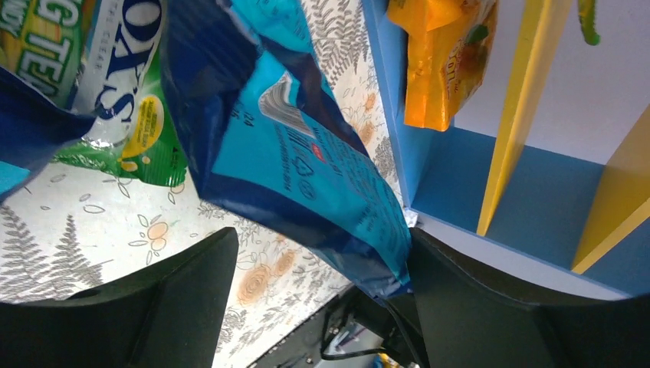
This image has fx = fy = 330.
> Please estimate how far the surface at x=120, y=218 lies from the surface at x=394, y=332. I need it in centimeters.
I get 42.4 centimeters.
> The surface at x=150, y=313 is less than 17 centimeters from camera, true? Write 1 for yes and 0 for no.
1
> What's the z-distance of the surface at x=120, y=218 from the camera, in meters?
Roughly 0.179 meters.
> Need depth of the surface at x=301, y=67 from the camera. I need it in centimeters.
Roughly 14.7 centimeters from the viewpoint.
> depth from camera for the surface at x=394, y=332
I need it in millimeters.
That's 488 millimeters.
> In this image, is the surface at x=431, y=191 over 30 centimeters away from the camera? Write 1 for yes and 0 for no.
1
